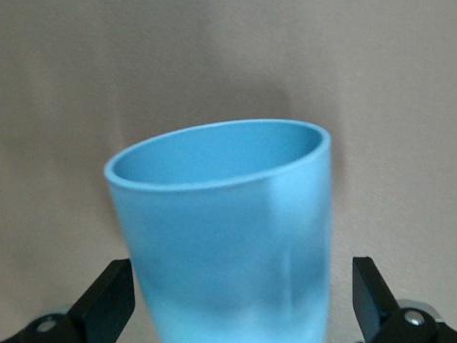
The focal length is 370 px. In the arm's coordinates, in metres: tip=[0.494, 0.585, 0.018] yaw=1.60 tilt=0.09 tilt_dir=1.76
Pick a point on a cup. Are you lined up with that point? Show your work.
Cup: pixel (228, 218)
Where the gripper would land: (243, 267)
Offset right in the picture ≈ -0.005 m
Offset up in the picture ≈ 0.037 m
Picture right, in the arm's axes = (cos(yaw), sin(yaw)) = (cos(1.60), sin(1.60)) = (-0.029, 1.000)
Picture up, in the arm's axes = (-sin(yaw), cos(yaw)) = (-1.000, -0.029)
Move = offset right · picture right + offset up · picture up = -0.005 · (-0.029, 1.000) + 0.037 · (-1.000, -0.029) = (-0.037, -0.006) m
Goal = tip + move = (0.494, 0.585) + (-0.037, -0.006) = (0.457, 0.579) m
Distance to move = √((-0.037)² + (-0.006)²) = 0.037 m
Lined up (within 0.02 m)? 0.037 ≥ 0.02, so no
